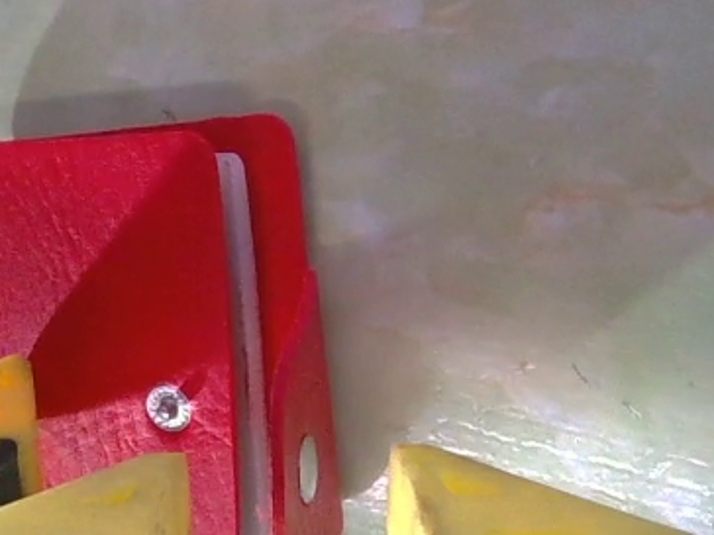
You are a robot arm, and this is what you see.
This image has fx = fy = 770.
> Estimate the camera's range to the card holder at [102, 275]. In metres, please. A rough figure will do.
~0.15 meters
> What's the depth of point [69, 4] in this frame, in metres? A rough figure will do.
~0.16 meters
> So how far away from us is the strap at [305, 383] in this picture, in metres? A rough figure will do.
~0.14 meters
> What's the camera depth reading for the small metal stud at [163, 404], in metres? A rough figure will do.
~0.15 meters
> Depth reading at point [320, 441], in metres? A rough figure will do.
~0.15 meters
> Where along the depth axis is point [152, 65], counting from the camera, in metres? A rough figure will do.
~0.15 meters
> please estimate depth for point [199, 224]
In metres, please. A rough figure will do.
~0.14 meters
